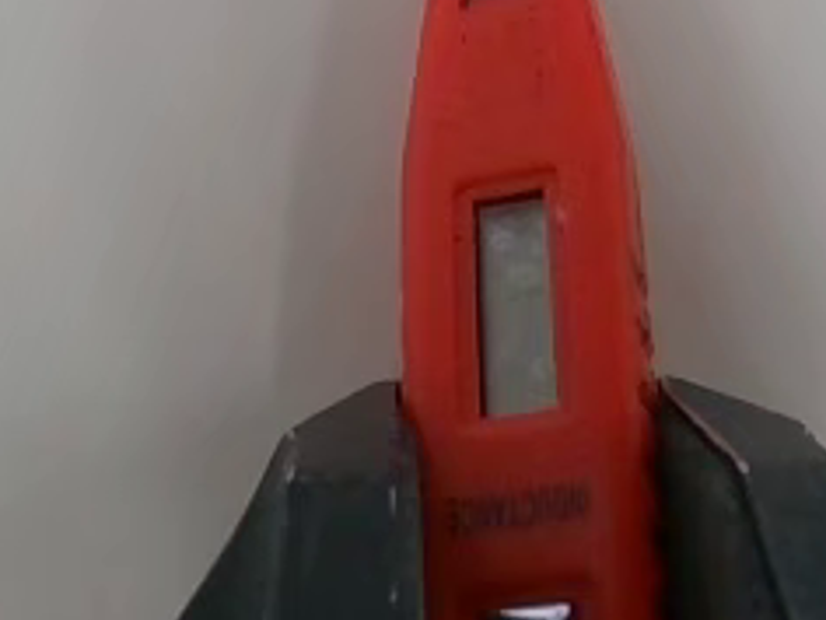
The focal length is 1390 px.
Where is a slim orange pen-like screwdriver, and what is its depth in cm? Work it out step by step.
Location: (512, 43)
Edge pixels: (399, 309), (644, 299)
Apparent size = √((644 - 399)² + (309 - 299)²) = 245 px
Real size ≈ 1.7 cm
Depth = focal length × real size / apparent size = 1390 × 1.7 / 245 = 9.6 cm
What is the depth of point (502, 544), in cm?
8.5
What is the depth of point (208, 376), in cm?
10.3
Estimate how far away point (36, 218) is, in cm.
10.9
